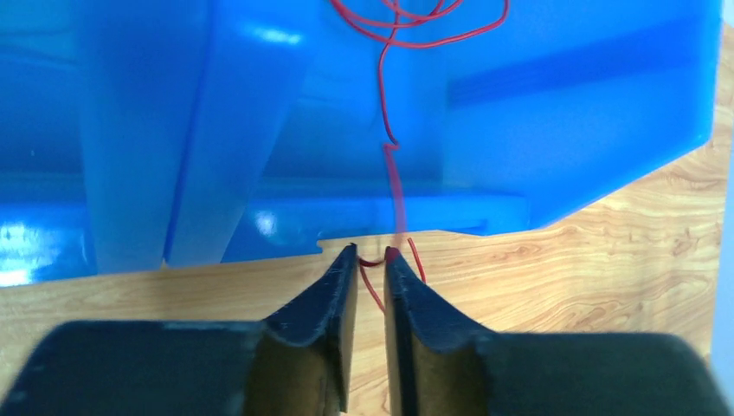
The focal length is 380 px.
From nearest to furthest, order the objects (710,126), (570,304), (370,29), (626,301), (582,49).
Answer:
(710,126)
(582,49)
(370,29)
(570,304)
(626,301)

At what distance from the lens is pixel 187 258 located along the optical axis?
0.084 metres

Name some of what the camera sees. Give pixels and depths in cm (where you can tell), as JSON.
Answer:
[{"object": "thin red cable", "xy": [384, 104]}, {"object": "bin wall", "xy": [563, 130], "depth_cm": 14.9}]

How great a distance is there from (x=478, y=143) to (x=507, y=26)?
53 millimetres

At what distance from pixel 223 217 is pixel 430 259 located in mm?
153

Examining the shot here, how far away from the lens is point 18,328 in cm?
11.4

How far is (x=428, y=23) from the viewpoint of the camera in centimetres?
19.1

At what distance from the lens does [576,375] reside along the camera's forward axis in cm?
3.2

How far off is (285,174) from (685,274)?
1.711 feet

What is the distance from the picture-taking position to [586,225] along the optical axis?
12.04 inches

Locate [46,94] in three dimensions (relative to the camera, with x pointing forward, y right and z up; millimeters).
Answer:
(110, -98, 35)

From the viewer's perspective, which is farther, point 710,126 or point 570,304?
point 570,304

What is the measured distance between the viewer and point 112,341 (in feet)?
0.108

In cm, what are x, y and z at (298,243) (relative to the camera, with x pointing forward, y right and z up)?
(10.4, -2.1, -0.9)

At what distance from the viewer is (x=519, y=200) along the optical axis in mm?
159

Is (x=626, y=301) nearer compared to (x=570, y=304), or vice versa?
(x=570, y=304)

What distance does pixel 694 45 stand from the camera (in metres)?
0.114

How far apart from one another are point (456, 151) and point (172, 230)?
15.2 centimetres
